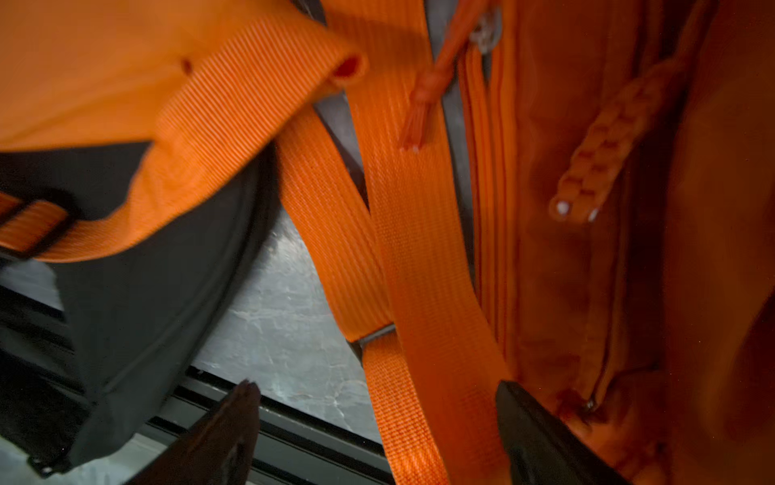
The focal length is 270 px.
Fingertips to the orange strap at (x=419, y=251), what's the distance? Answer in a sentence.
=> Measured at the fingertips, my distance to the orange strap at (x=419, y=251) is 51 mm.
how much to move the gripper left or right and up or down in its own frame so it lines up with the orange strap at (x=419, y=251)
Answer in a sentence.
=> The in-plane displacement from the gripper axis to the orange strap at (x=419, y=251) amounts to 15 mm right and 36 mm up.
